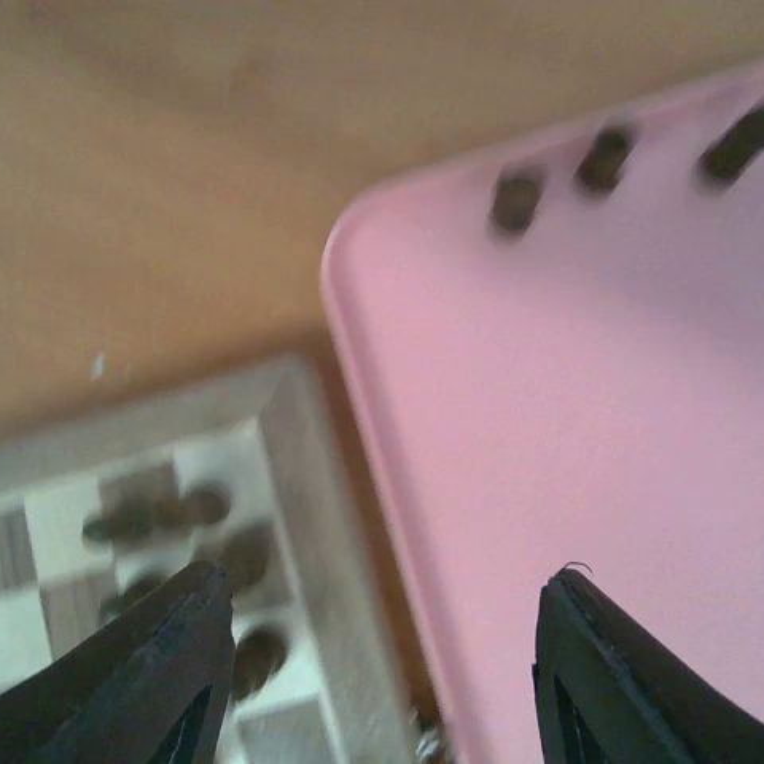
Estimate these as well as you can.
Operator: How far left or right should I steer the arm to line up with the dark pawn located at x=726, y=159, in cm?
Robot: Estimate: 12.0 cm to the right.
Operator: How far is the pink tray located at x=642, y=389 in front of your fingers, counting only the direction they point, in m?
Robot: 0.139 m more.
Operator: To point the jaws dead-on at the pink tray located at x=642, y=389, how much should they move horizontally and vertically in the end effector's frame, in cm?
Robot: Shift 9.3 cm to the right and 3.2 cm down.
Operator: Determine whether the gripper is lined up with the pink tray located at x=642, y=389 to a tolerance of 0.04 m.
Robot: no
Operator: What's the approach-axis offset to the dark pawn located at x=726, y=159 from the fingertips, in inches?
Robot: Approximately 6.5 in.
